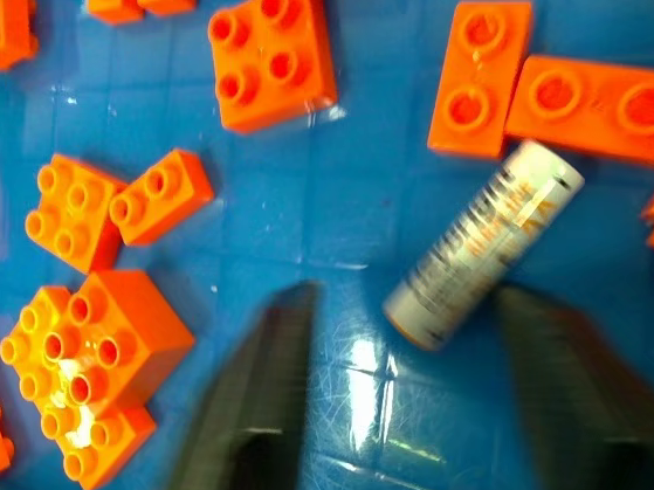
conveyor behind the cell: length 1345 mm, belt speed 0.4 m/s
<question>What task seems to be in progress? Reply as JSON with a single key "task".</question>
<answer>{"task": "picking up the battery from among the toy bricks"}</answer>
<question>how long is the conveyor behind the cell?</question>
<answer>The conveyor is 1345 mm long.</answer>
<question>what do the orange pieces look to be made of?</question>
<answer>They look like molded plastic.</answer>
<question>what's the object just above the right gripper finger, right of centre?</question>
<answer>a white cylindrical battery</answer>
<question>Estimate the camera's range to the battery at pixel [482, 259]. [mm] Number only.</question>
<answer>100</answer>
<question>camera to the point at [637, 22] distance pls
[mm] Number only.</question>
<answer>94</answer>
